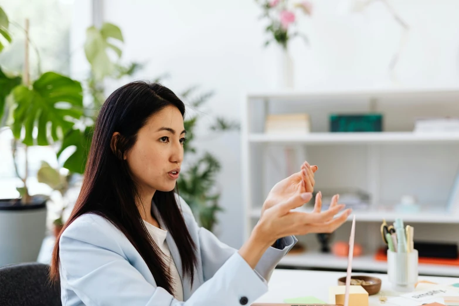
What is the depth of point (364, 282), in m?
1.235
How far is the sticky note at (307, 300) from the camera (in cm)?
119.5
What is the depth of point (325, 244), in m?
2.646
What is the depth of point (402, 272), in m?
1.246
